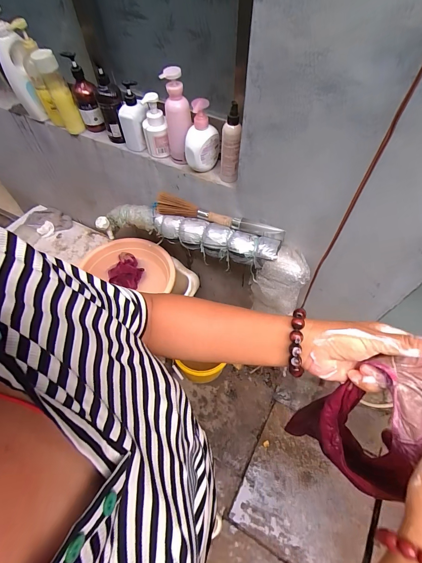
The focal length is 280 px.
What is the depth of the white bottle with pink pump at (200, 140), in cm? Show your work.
Opposite edges: (204, 98), (201, 172)
Real size ≈ 19.2 cm
Apparent size = √((204 − 201)² + (172 − 98)²) = 74 px
Depth = focal length × real size / apparent size = 280 × 19.2 / 74 = 72.6 cm
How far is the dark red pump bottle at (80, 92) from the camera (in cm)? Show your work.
Opposite edges: (70, 52), (96, 133)
Real size ≈ 24.6 cm
Apparent size = √((96 − 70)² + (133 − 52)²) = 85 px
Depth = focal length × real size / apparent size = 280 × 24.6 / 85 = 81.0 cm
